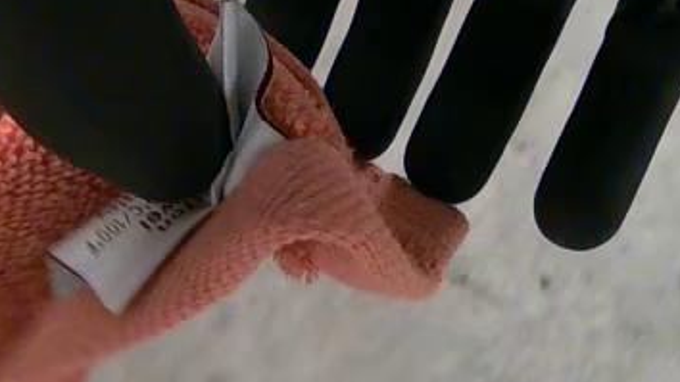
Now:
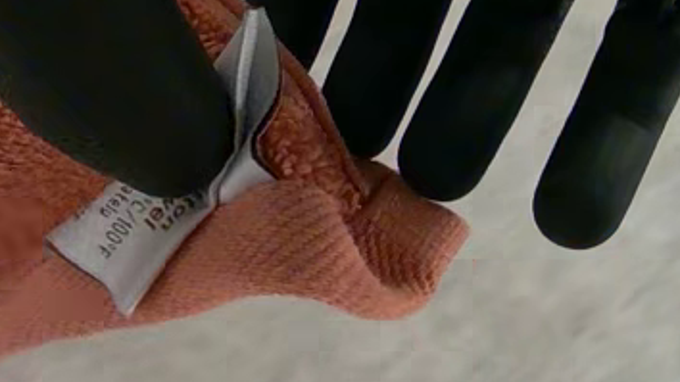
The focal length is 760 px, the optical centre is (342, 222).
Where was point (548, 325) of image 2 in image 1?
out of view
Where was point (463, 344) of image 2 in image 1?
out of view
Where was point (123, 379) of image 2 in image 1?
out of view
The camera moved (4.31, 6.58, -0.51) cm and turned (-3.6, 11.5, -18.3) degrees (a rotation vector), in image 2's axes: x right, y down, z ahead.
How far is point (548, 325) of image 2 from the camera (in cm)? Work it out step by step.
Match in image 1: out of view, so can't triangulate
Depth by eye: about 63.6 cm
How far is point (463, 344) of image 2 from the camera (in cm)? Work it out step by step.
Match in image 1: out of view, so can't triangulate
Depth by eye: about 61.1 cm
